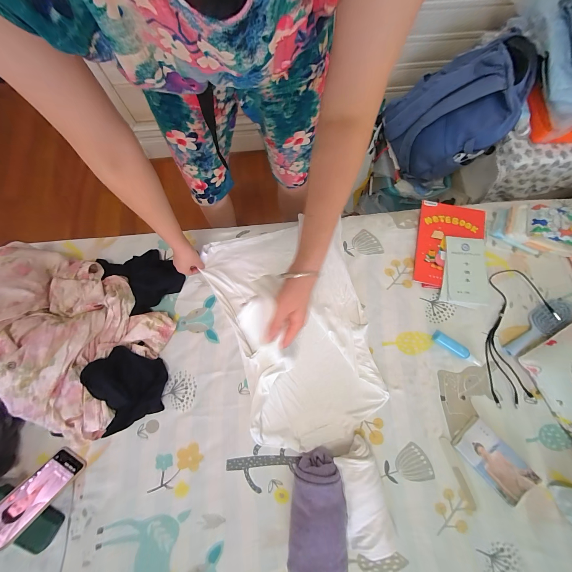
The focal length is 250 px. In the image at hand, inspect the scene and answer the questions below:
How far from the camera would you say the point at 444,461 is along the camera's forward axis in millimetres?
596

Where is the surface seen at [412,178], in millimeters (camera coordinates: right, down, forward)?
(483, -410, 943)

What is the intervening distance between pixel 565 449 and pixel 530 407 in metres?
0.110

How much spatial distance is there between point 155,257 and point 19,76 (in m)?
0.477

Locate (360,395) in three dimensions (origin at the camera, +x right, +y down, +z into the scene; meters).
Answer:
(0.187, 0.272, 0.617)

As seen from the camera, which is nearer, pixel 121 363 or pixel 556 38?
pixel 121 363

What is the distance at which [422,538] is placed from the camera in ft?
1.822

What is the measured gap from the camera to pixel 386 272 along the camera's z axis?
0.709 meters

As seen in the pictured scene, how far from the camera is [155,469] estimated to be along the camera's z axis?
23.14 inches

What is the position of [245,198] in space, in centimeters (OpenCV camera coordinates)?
(-22.6, -48.9, 138.4)

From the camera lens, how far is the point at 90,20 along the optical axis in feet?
0.680

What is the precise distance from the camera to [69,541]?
21.49 inches

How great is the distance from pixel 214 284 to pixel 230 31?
1.802ft

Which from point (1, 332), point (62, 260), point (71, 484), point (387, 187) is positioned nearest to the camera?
point (1, 332)

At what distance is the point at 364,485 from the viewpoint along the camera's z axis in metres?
0.523

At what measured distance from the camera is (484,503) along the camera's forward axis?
1.880 feet

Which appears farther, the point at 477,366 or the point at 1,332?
the point at 477,366

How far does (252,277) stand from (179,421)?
41.4cm

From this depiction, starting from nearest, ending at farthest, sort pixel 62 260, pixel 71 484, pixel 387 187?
pixel 71 484 → pixel 62 260 → pixel 387 187

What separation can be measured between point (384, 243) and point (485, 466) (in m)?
0.602

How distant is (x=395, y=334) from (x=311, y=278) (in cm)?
42.3

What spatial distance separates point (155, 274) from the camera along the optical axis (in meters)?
0.666
